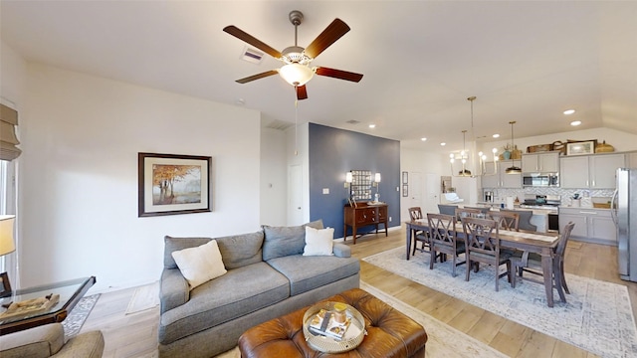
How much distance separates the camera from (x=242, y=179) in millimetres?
4125

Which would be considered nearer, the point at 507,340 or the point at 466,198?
the point at 507,340

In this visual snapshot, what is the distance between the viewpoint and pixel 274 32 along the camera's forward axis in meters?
2.07

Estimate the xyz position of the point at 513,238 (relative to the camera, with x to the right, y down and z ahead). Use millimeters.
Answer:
(2560, 779, 2910)

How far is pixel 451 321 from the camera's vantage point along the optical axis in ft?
7.66

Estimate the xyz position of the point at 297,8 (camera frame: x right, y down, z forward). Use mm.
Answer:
(-171, -1362, 1765)

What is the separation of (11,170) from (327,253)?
12.1 ft

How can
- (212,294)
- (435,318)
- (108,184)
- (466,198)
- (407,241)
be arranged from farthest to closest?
(466,198), (407,241), (108,184), (435,318), (212,294)

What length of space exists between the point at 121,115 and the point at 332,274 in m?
3.63

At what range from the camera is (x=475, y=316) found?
2406 millimetres

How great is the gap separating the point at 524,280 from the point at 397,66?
3.47 m

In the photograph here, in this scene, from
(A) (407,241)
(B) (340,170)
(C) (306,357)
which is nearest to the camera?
(C) (306,357)

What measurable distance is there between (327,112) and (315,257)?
110 inches

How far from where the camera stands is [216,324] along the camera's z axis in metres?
1.89

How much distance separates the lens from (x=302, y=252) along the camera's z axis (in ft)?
9.96

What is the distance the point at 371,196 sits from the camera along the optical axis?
20.7 feet

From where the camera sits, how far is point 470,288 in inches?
118

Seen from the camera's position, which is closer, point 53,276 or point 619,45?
point 619,45

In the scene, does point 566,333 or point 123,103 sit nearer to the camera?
point 566,333

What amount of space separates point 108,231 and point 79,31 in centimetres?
240

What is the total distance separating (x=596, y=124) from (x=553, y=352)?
615 centimetres

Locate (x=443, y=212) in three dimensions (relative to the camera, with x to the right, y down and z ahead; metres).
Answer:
(2.77, 0.74, 4.90)

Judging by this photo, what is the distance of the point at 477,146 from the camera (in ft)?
24.3
